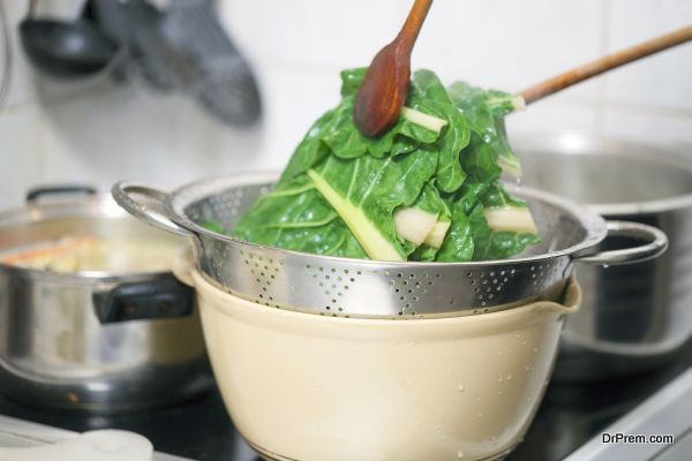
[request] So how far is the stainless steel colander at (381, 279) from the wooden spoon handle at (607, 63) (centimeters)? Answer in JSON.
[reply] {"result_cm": 21.7}
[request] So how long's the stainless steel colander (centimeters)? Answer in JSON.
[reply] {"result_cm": 31.8}
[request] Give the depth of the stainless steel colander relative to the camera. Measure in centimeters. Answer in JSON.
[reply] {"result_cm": 84.3}
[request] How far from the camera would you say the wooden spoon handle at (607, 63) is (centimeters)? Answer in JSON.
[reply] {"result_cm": 93.9}
